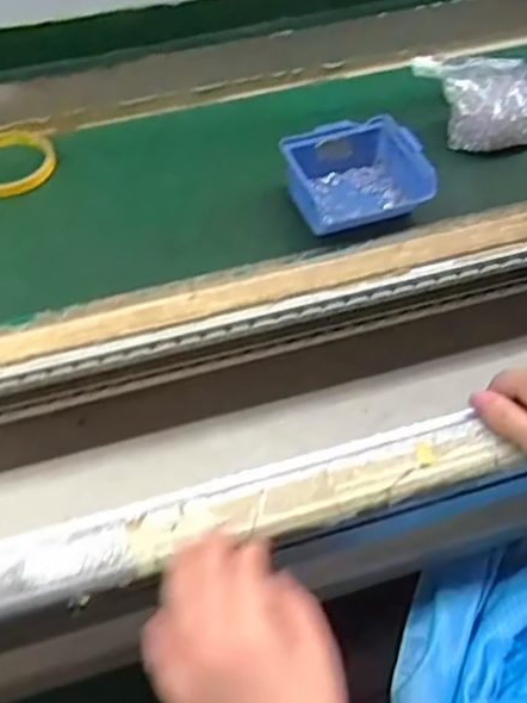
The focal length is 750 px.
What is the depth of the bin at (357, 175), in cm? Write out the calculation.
Opposite edges: (288, 191), (426, 156)
True size ≈ 11.6 cm
Apparent size = √((426 − 288)² + (191 − 156)²) = 142 px
Distance = focal length × true size ÷ apparent size = 750 × 11.6 ÷ 142 = 61.3 cm
